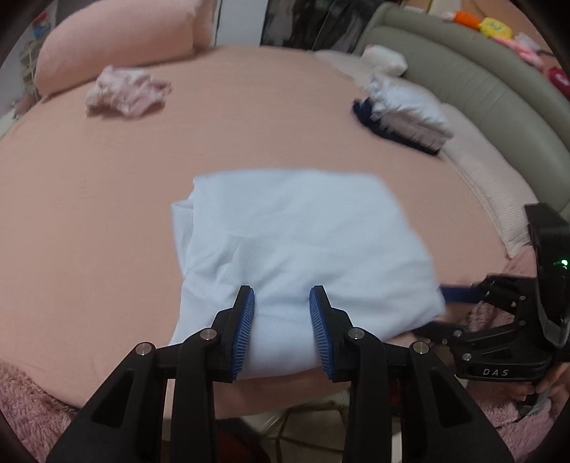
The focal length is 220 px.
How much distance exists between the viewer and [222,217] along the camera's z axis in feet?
0.473

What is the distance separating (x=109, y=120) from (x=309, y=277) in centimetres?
44.5

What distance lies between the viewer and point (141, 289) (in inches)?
5.65

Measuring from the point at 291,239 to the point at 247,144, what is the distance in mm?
185

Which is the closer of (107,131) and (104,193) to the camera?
(104,193)

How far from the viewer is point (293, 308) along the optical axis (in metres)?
0.119

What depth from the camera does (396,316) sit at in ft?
0.411

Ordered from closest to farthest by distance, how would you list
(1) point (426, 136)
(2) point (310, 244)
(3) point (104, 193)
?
(2) point (310, 244) < (3) point (104, 193) < (1) point (426, 136)

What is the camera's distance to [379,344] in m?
0.068

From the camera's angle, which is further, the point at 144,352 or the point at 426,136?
the point at 426,136

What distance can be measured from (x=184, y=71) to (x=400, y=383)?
2.497ft

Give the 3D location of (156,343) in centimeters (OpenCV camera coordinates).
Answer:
(-8.6, 7.4, 12.5)

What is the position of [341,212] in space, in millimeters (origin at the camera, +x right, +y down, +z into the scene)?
(47, -20, 164)

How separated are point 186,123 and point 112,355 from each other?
318 mm

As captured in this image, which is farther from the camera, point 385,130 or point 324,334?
point 385,130

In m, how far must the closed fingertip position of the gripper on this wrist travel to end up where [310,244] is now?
0.038

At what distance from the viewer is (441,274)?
0.676ft

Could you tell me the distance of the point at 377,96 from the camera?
1.138ft

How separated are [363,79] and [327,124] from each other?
58.6 cm

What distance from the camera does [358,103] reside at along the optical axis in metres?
0.405

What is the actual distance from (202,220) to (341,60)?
1.158 metres

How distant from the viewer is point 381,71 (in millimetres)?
792

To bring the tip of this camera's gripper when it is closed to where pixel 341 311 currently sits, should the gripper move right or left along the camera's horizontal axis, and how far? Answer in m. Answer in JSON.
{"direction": "right", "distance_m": 0.029}

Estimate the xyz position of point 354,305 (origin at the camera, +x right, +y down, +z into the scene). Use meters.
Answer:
(0.046, 0.041, 0.125)

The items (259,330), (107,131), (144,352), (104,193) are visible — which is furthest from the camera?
(107,131)

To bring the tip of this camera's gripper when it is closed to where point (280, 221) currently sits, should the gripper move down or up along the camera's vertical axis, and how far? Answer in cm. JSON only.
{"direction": "up", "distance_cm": 4.6}

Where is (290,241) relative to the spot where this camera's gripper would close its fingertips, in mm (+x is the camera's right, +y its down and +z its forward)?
(7, -33, 11)
